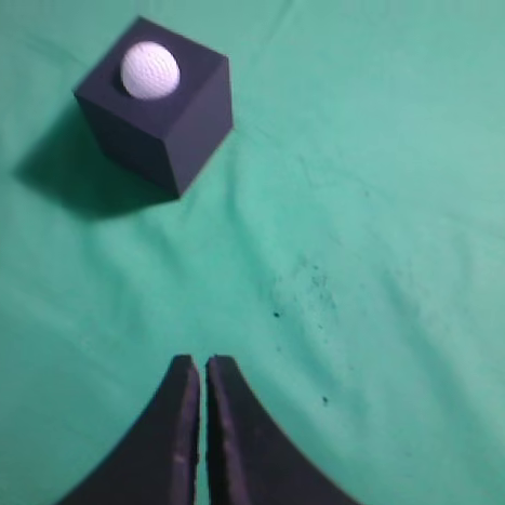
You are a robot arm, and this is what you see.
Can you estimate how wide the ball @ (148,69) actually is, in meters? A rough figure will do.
About 0.04 m, judging by the image.
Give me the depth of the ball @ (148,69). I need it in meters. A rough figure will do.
The ball @ (148,69) sits about 0.36 m away.
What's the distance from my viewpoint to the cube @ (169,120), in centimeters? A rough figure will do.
About 36 cm.
